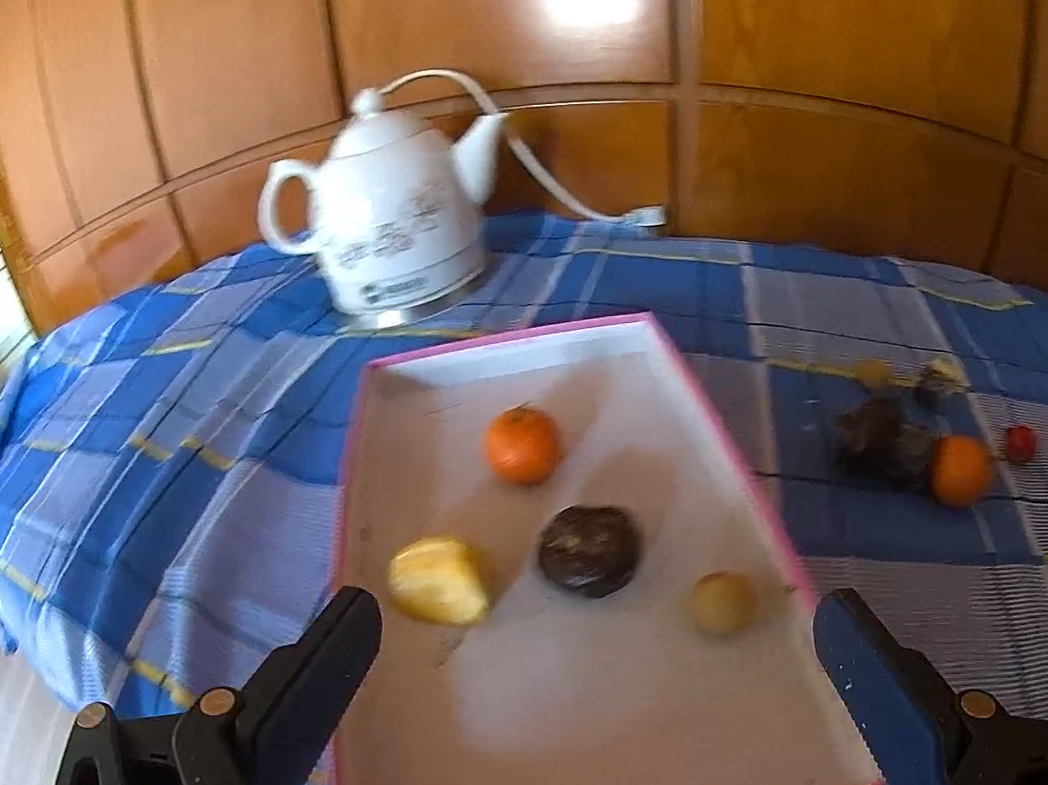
From this photo, how wide is the orange fruit at <522, 448> in cm?
3.8 centimeters
Can you see whether the orange fruit at <522, 448> or the pink-rimmed tray is farther from the camera?
the orange fruit
Between the small red fruit at <1021, 441> and the small yellow round fruit at <725, 597>, which is further from where the shot was taken?
the small red fruit
